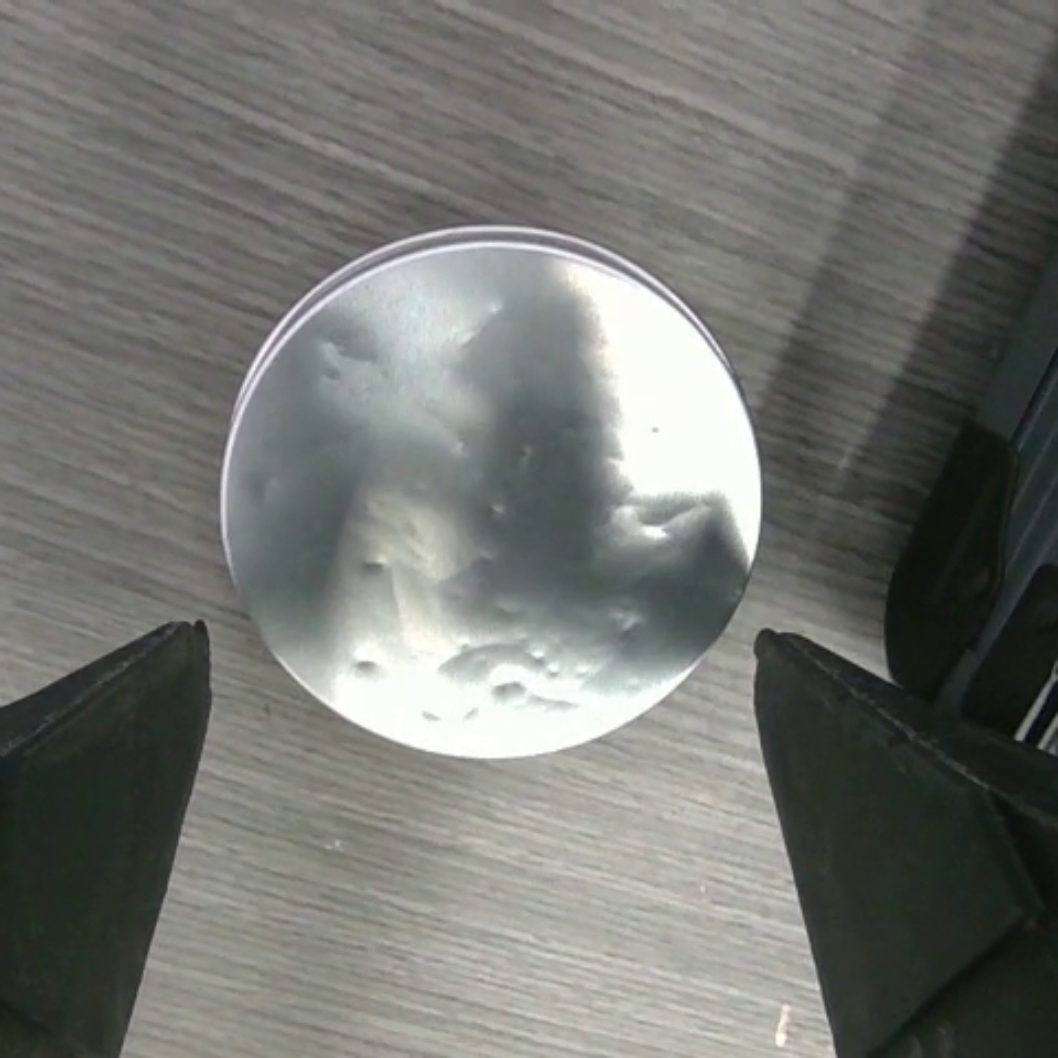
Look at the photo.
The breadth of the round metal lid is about 0.081 m.
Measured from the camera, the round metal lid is 0.142 m away.
